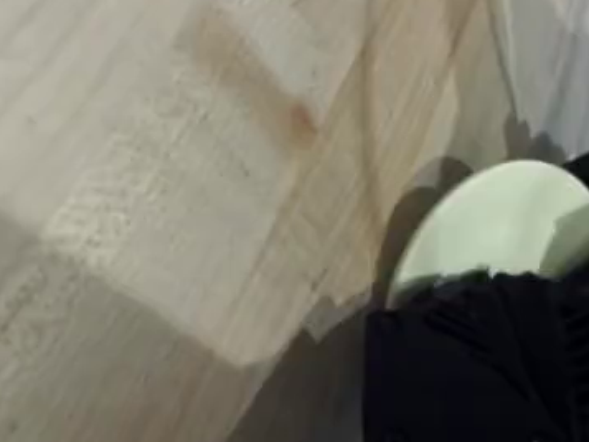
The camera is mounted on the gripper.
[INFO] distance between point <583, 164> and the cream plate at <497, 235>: 9 cm.
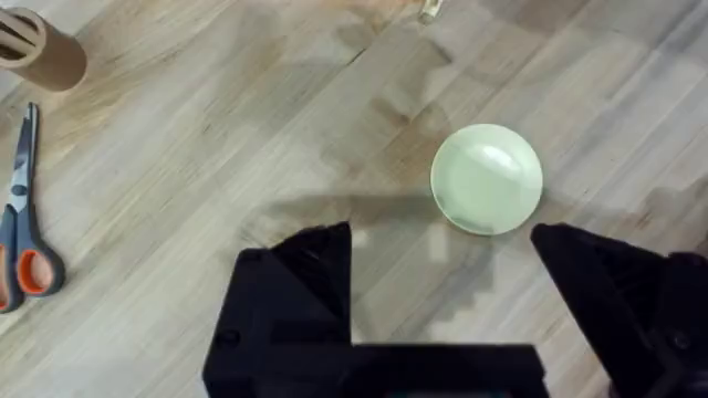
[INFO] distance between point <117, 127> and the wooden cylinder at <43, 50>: 9 cm.
